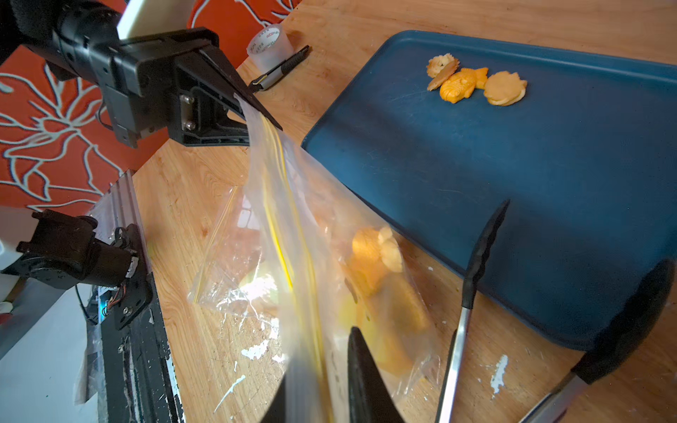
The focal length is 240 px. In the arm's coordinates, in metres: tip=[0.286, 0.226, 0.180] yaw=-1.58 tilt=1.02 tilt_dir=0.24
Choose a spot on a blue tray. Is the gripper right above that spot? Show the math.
Blue tray: at (531, 191)
Going straight down, the gripper lands at: (332, 341)
Gap right in the picture ≈ 0.149 m
Gap up in the picture ≈ 0.126 m
Picture right, in the arm's axes = (cos(yaw), sin(yaw)) = (cos(-1.58), sin(-1.58)) = (-0.009, -1.000)
Picture up, in the arm's axes = (-sin(yaw), cos(yaw)) = (1.000, -0.009)
Move = gap right × picture right + gap up × picture up = 0.149 × (-0.009, -1.000) + 0.126 × (1.000, -0.009) = (0.125, -0.150) m
Target = tip + move = (0.286, 0.226) + (0.125, -0.150) = (0.411, 0.076) m
Length of the move = √(0.125² + (-0.150)²) = 0.195 m
Lined up (within 0.02 m)? 0.195 ≥ 0.02, so no
